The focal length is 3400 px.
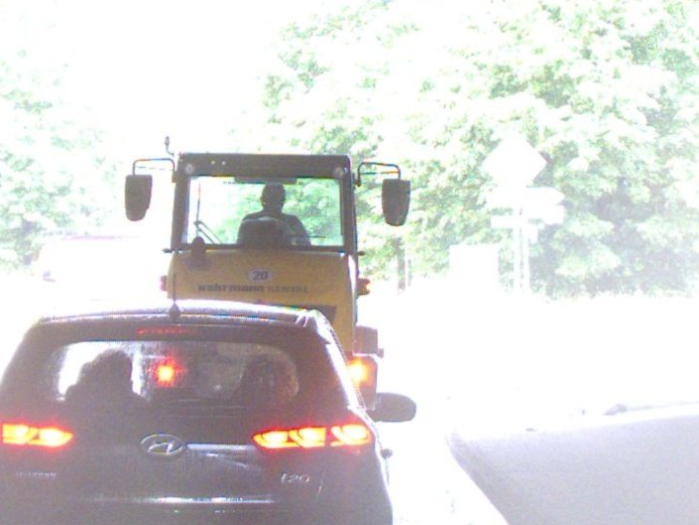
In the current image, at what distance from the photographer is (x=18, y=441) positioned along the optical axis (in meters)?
12.3

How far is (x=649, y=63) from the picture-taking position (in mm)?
71640

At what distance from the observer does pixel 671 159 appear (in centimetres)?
7225

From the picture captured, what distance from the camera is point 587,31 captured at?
234ft

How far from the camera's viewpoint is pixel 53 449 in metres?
12.3

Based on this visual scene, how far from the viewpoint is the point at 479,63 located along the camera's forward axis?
7262 cm
